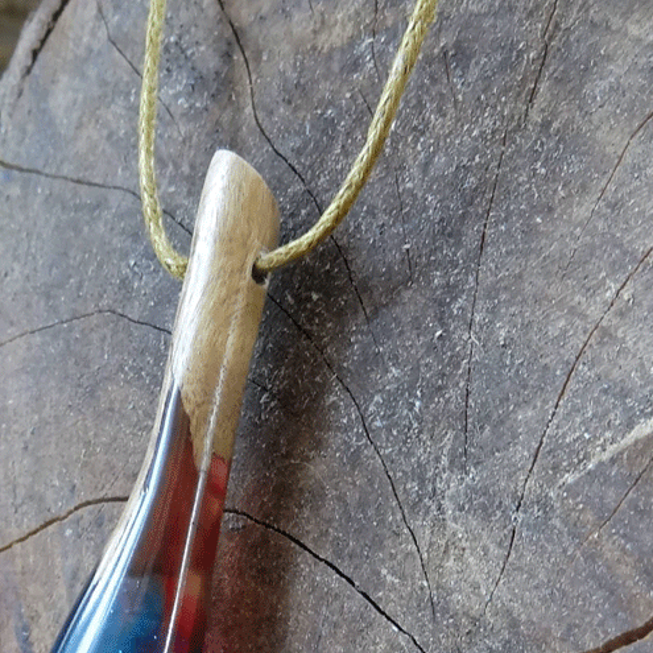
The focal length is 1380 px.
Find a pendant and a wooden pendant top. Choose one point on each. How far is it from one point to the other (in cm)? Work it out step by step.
Pendant: pixel (151, 562), depth ~ 9.6 cm
Wooden pendant top: pixel (222, 301), depth ~ 9.8 cm
Difference across the image ~ 1.9 cm
Depth difference = 9.8 - 9.6 = 0.2 cm
Distance = sqrt(difference across the image**2 + depth difference**2) = sqrt(1.9**2 + 0.2**2) = 1.9 cm
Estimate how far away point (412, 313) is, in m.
0.10
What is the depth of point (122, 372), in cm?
10.8
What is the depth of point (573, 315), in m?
0.09
